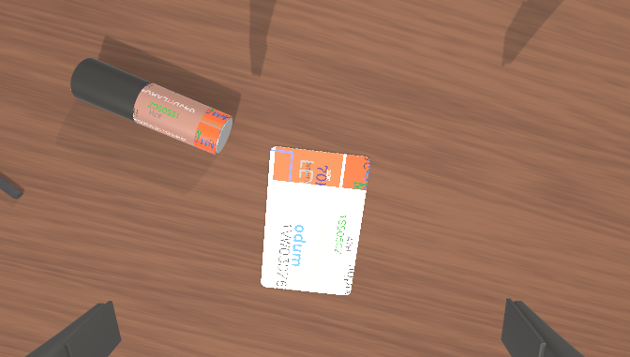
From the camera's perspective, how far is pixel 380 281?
20.3 centimetres

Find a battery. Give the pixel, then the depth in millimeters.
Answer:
(150, 105), 160 millimeters

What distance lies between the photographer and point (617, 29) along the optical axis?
0.526 feet

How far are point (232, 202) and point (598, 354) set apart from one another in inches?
9.73

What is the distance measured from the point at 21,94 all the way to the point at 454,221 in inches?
9.48

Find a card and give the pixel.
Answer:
(313,219)

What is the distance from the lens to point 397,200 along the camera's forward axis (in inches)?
7.42

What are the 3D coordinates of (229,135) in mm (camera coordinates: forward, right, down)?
(183, -45, -23)

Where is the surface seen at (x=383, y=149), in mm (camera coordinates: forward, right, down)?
(181, 37, -16)

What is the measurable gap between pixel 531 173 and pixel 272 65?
5.87 inches

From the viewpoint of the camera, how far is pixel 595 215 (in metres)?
0.186

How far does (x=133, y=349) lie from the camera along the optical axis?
0.734 ft

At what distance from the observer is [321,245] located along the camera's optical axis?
19.7 centimetres

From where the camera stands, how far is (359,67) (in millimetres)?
171

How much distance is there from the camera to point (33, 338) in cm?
22.4
